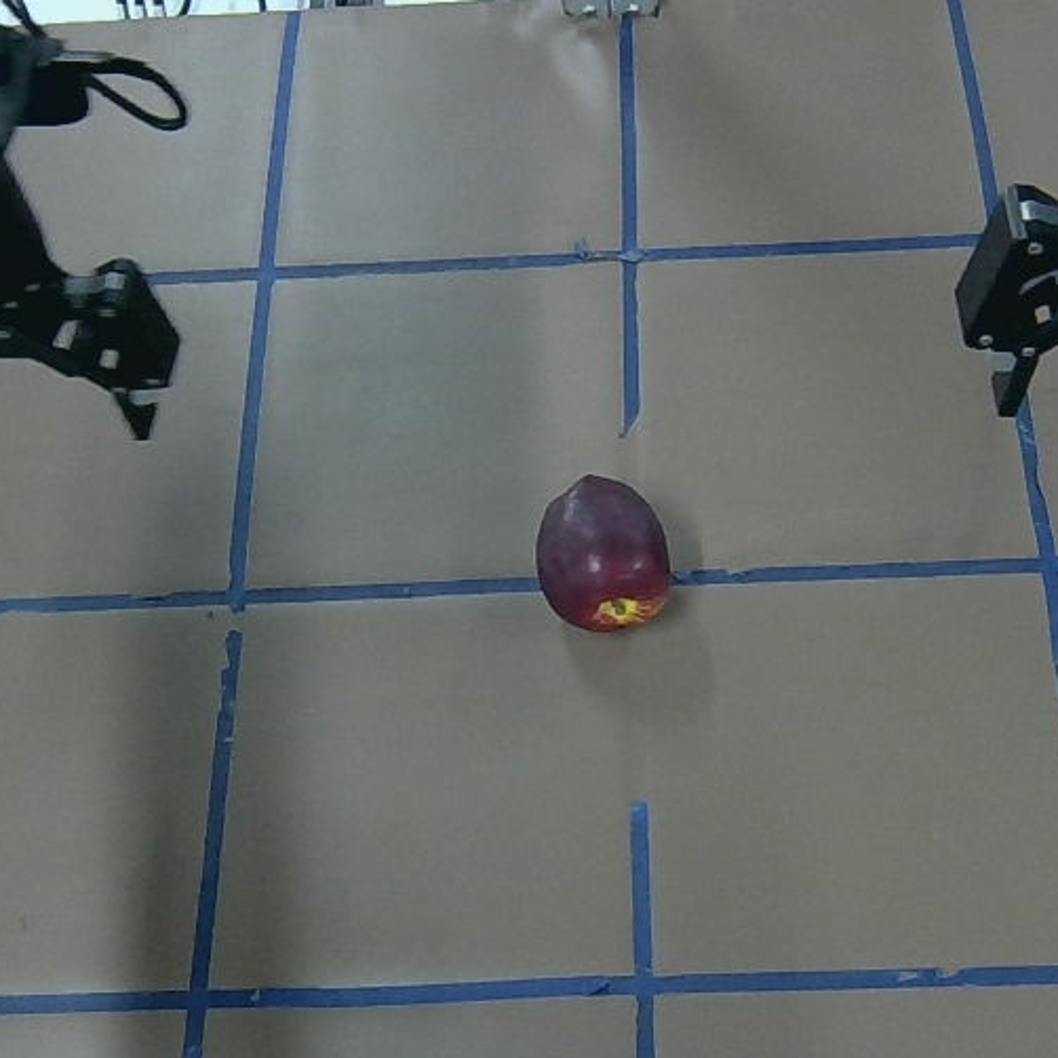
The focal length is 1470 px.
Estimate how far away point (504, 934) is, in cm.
79.9
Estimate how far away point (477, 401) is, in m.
0.944
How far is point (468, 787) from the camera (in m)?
0.835
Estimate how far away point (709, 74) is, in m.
1.043
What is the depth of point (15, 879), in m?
0.829
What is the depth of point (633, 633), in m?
0.868
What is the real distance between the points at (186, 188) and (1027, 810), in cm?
70.0
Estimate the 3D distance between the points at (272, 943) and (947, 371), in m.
0.537
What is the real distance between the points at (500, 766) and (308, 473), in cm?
23.6
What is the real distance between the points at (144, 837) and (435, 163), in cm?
50.3
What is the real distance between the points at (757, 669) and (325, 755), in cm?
25.5
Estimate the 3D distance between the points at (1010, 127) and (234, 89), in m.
0.549
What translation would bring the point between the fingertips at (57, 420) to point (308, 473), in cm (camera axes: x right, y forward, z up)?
8.2, 20.7, -0.8
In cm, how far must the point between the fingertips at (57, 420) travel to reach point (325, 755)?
24.3
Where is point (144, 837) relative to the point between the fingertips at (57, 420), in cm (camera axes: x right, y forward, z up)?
0.9, 10.8, -22.3
